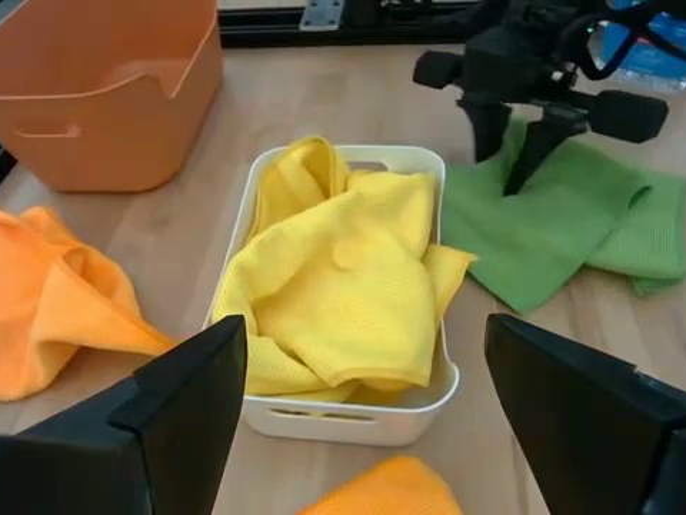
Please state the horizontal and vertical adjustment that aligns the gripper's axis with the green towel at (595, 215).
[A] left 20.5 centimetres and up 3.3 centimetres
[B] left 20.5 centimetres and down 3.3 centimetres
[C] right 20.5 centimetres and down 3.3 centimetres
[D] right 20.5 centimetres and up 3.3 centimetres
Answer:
C
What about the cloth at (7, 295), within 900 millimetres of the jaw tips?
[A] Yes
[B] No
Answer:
A
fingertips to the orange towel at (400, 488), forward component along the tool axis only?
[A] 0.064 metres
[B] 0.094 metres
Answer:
B
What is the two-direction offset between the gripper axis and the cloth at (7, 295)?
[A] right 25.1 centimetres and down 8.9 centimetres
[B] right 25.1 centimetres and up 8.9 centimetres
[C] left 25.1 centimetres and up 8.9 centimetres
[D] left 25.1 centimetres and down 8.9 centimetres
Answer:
D
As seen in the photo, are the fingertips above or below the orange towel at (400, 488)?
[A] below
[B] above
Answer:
B
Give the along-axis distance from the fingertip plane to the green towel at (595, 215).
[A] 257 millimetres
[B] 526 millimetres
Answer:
A
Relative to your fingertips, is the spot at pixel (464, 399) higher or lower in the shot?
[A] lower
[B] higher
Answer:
A
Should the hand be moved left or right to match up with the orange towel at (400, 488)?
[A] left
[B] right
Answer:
B
